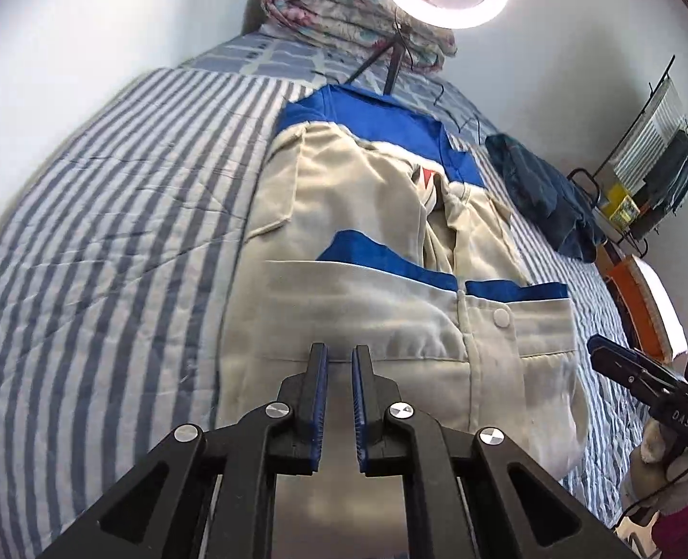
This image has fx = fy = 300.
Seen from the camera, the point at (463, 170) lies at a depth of 42.4 centimeters.
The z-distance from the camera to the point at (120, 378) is 13.8 centimeters.
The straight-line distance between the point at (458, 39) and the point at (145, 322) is 183.6 centimeters.
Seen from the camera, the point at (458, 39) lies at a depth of 113.6 centimeters.
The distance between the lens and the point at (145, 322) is 16.4 centimeters.
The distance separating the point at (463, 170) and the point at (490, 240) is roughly 18.0 centimeters.
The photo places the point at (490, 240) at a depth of 30.2 centimeters.
